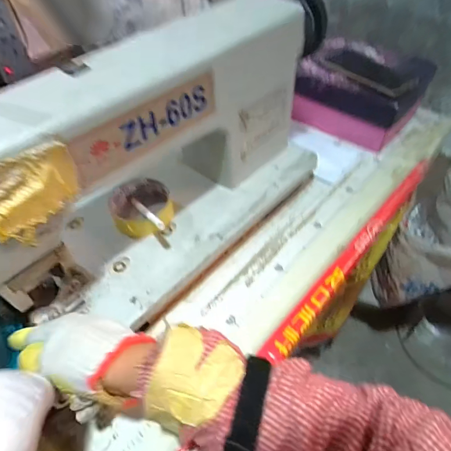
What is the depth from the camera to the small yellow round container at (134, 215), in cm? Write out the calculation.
Opposite edges: (110, 207), (174, 207)
Actual size parallel to the image plane: about 8.5 cm
Size in the image = 174 - 110 = 64 px
Focal length: about 340 px
Depth = focal length * actual size / size in the image = 340 * 8.5 / 64 = 45.2 cm
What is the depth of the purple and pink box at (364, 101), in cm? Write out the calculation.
Opposite edges: (298, 65), (415, 111)
Actual size parallel to the image plane: about 24.8 cm
Size in the image = sqrt((415 - 298)^2 + (111 - 65)^2) = 126 px
Depth = focal length * actual size / size in the image = 340 * 24.8 / 126 = 66.9 cm
